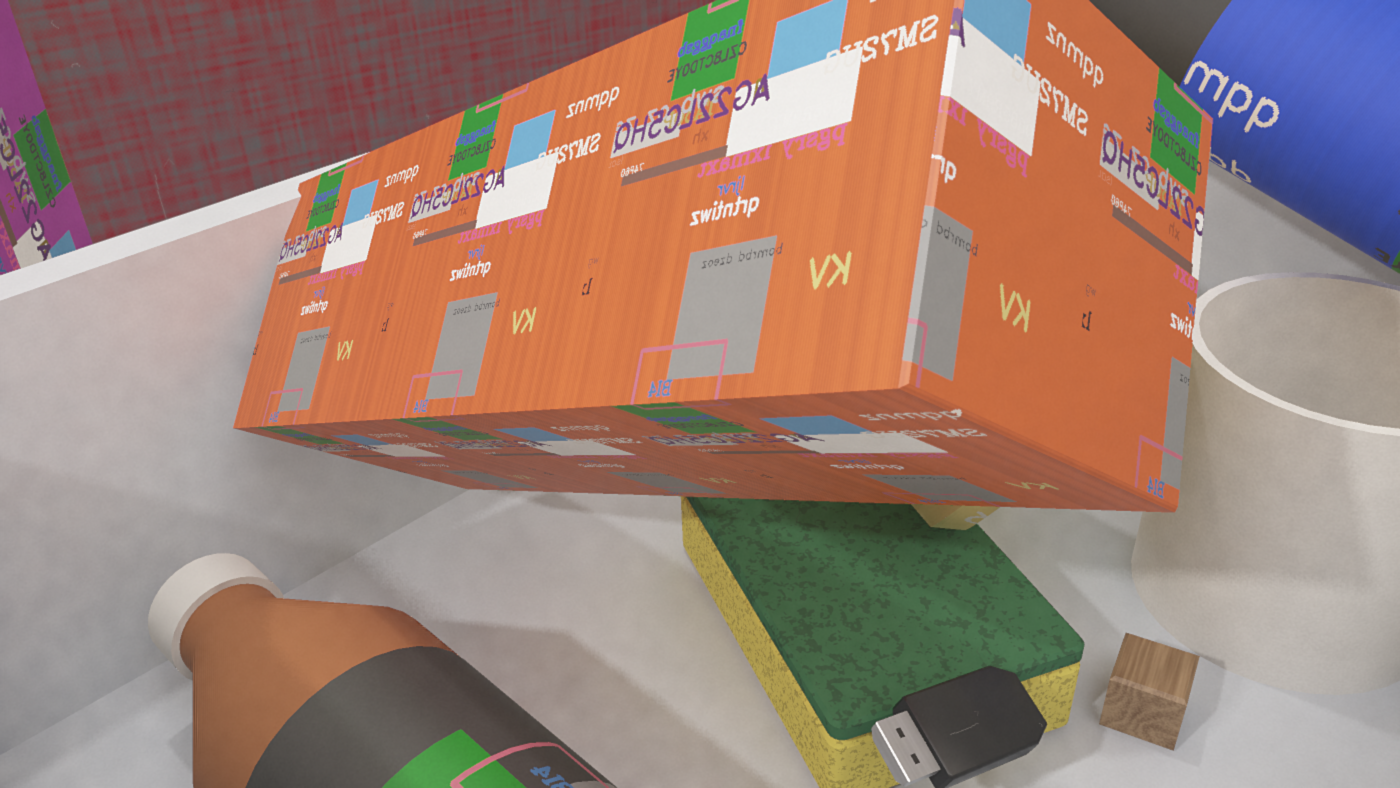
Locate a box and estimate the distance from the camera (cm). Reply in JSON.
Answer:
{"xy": [768, 269], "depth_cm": 15.8}

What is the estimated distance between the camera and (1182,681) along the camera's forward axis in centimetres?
28.6

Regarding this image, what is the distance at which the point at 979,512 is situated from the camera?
0.281 m

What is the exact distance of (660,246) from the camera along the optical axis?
178mm

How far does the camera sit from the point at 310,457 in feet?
1.103

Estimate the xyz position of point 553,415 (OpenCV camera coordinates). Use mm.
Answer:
(-24, 4, 193)

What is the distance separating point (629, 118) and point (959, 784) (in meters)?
0.184

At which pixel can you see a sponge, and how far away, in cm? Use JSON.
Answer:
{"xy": [870, 617], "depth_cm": 29.1}

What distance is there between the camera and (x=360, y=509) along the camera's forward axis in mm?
357

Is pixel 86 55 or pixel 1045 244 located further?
pixel 86 55

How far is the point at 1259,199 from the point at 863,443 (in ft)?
0.897

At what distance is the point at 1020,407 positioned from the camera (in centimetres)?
15.1

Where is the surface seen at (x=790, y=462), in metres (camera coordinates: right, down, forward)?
(0.015, 0.012, 0.197)

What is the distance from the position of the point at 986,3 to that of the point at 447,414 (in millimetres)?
118

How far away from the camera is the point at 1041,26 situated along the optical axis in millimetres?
158

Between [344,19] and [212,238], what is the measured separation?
1.782 ft

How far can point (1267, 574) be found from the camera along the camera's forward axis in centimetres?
29.2

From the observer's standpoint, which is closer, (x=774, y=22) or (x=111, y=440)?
(x=774, y=22)

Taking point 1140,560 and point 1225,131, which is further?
point 1140,560
